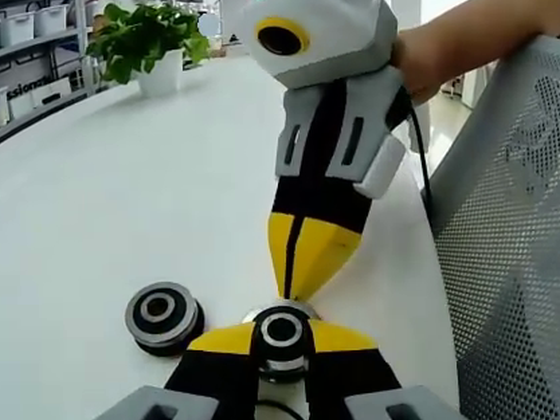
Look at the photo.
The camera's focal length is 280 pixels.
Find the distance between the wheel at column 282, row 332 and the camera.
Depth: 12.7 centimeters.
Work out how far the point at column 529, row 274 is from the camera's viewpoint.
Looks like 12.0 centimeters.
For the point at column 132, row 50 and the point at column 418, row 282, which is farther from the camera?
That would be the point at column 132, row 50.
